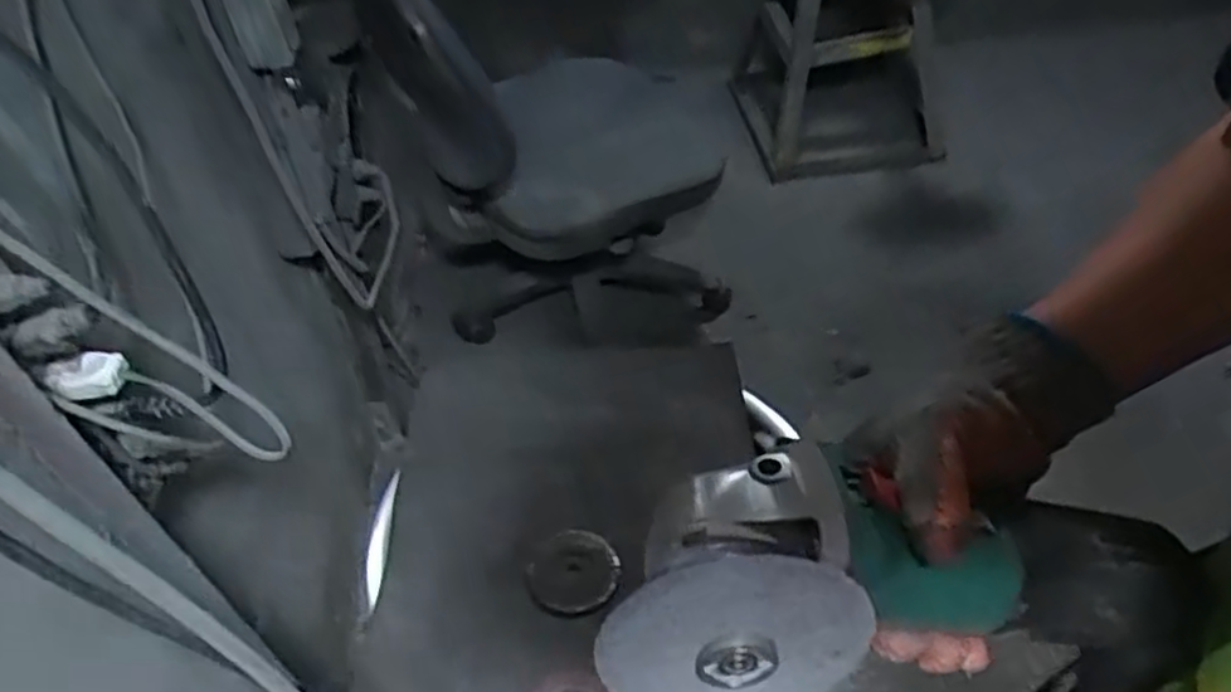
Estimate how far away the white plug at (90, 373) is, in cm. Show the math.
Opposite edges: (41, 381), (129, 368)
Physical span ≈ 5.5 cm
Span in the image = √((129 − 41)² + (381 − 368)²) = 89 px
Focal length ≈ 860 px
Depth = focal length × physical span / span in the image = 860 × 5.5 / 89 = 53.1 cm
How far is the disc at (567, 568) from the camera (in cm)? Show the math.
Opposite edges: (525, 573), (622, 573)
Physical span ≈ 10.1 cm
Span in the image = 622 − 525 = 97 px
Depth = focal length × physical span / span in the image = 860 × 10.1 / 97 = 89.5 cm
